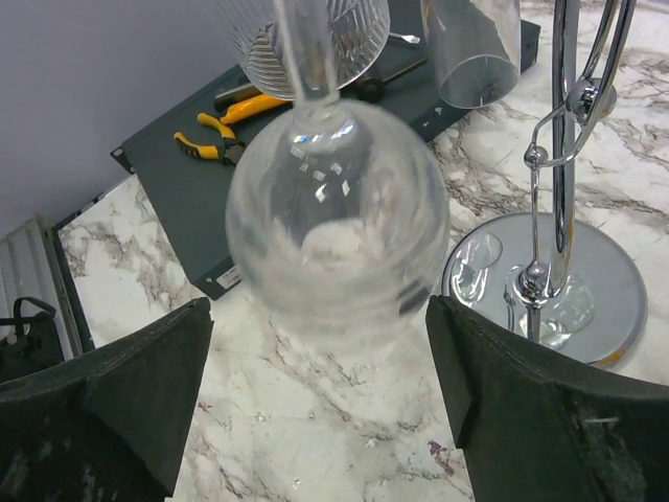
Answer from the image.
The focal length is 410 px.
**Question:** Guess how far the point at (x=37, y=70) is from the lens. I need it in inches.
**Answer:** 19.3 in or so.

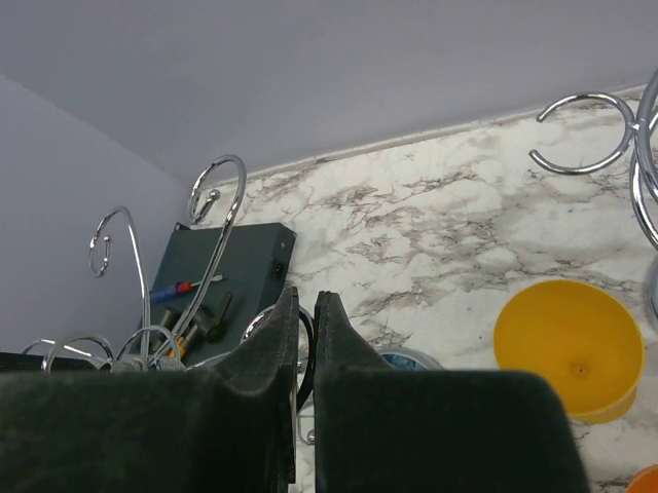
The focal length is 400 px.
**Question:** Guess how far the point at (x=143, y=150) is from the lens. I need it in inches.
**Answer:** 31.3 in or so.

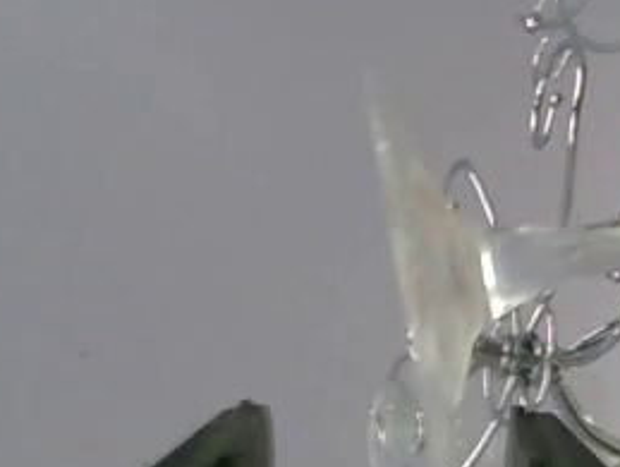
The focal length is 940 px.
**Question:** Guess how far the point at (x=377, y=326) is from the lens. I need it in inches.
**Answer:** 30.5 in or so.

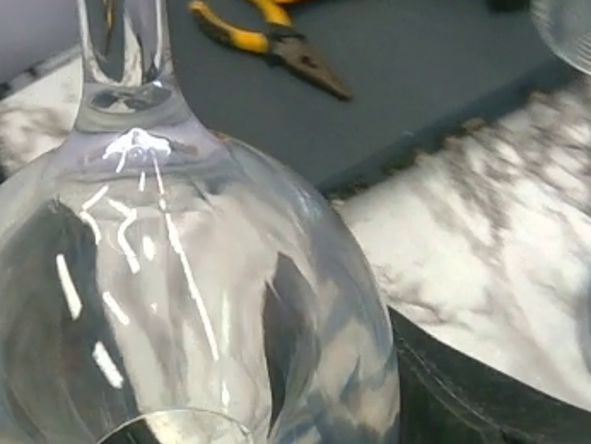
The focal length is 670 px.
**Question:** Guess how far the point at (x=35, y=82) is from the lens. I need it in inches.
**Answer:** 24.0 in or so.

